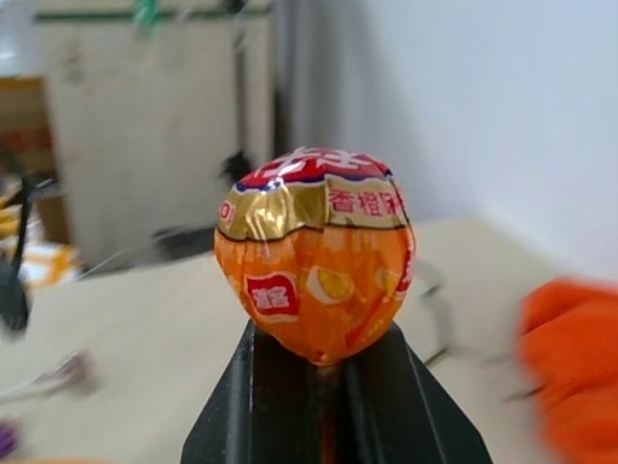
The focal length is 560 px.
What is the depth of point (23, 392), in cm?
46.1
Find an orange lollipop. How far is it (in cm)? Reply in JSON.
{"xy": [316, 274], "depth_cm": 6.6}
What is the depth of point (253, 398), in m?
0.065
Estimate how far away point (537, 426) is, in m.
0.438
